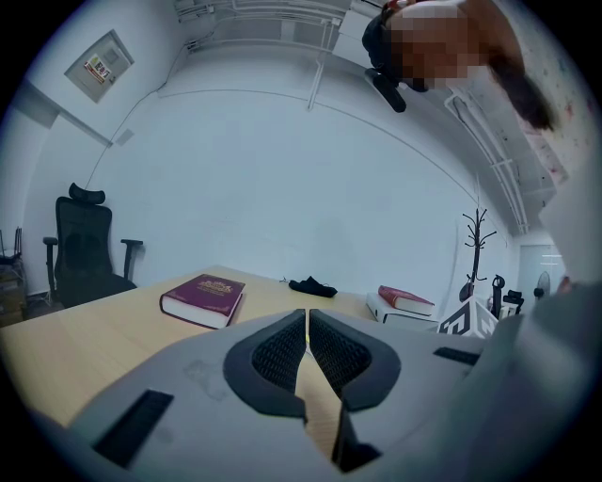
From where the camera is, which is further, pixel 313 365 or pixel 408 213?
pixel 408 213

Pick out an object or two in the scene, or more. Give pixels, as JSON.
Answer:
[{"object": "black office chair", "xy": [86, 249]}]

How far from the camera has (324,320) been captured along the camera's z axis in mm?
87

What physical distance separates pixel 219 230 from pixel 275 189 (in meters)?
0.408

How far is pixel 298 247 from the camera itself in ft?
2.724

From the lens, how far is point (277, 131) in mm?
826

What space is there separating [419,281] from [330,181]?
3.548 ft

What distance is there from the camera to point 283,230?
82.0 centimetres

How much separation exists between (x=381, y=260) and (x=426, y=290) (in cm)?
63.1

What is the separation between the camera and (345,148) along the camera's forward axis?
897 millimetres

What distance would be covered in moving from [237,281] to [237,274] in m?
0.109

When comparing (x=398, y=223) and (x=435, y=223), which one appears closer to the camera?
(x=398, y=223)

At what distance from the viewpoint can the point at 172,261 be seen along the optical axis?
70.2 cm

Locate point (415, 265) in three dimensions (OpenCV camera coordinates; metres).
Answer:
(0.895, 0.206, 0.968)

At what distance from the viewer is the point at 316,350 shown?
0.297ft

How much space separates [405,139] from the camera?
100.5 cm

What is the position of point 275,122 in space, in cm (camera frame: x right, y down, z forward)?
(-20.6, -83.3, 82.6)

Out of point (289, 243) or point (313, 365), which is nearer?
point (313, 365)
